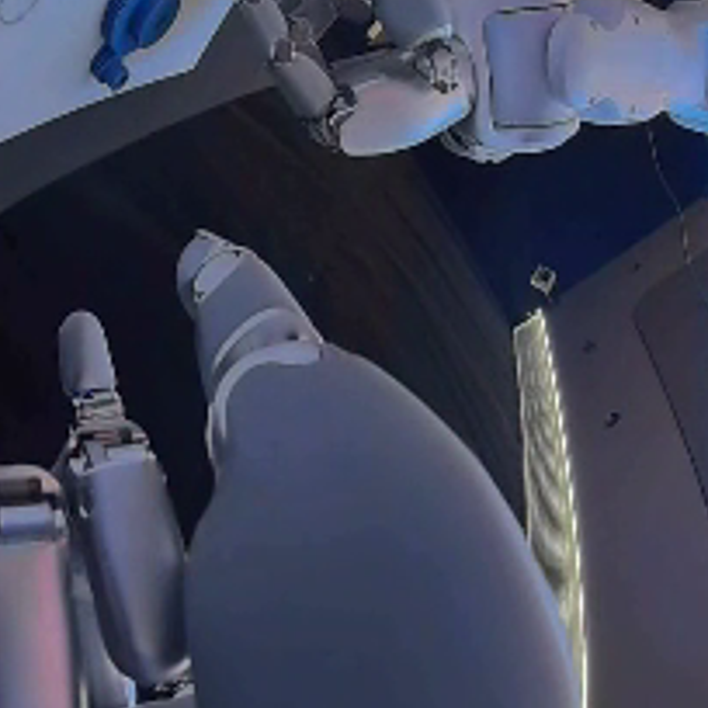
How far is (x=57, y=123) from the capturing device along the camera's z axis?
0.274 m

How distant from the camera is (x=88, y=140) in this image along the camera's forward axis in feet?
1.108

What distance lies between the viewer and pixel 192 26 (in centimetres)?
34.0

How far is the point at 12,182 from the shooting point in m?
0.270

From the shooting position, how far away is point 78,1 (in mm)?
196

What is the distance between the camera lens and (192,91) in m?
0.473

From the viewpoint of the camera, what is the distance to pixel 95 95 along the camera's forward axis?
284mm

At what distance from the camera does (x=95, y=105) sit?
30.9 cm
